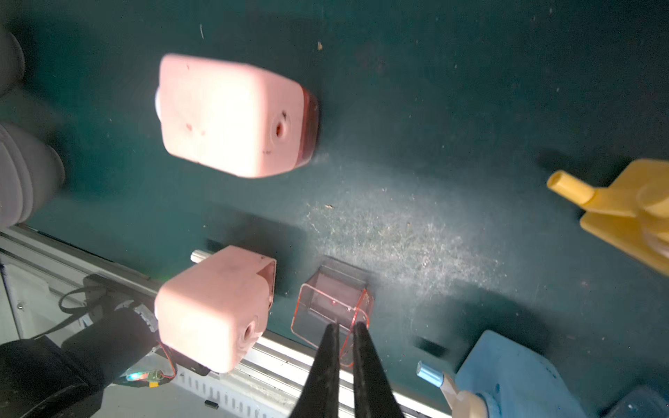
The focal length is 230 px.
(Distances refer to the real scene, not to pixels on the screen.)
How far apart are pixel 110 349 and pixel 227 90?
10.85 inches

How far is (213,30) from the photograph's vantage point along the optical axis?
19.5 cm

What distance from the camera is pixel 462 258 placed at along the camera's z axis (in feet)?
0.590

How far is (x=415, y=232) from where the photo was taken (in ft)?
0.609

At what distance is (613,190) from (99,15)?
41.9 cm

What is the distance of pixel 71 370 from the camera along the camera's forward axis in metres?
0.206

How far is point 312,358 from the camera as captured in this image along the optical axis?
240 mm

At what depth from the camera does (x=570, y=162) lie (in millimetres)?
149

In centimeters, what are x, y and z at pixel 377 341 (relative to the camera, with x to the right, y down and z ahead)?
(3.8, 11.6, 21.7)

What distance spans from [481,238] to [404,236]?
5.4 centimetres

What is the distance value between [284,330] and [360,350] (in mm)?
200

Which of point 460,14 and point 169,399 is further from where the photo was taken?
point 169,399

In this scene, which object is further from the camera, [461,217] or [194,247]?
[194,247]

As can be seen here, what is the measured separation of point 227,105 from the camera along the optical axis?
11.7cm

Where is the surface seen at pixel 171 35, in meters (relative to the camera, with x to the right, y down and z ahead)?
(-0.146, -0.140, 0.206)

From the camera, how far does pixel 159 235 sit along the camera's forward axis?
10.46 inches

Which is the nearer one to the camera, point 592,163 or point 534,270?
point 592,163

